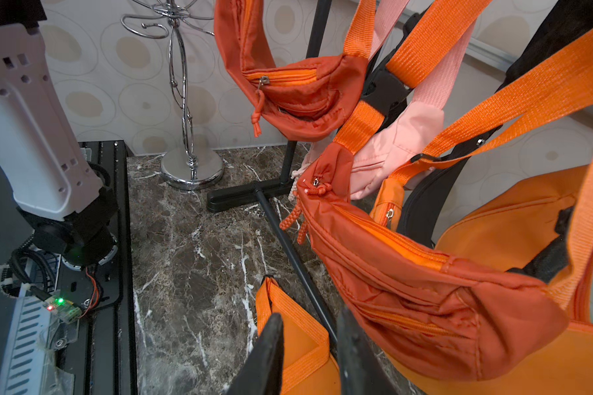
In what sideways direction, relative to this photo, does the orange bag near 457,317 have to be moved to line up with the gripper?
Answer: left
in the photo, which way should the gripper shift sideways to get out of the way of the strap near 270,295?
Answer: right
Does sliding the strap near 270,295 across to the orange bag near 457,317 bring it closer to the camera or take it farther from the camera?
Answer: closer
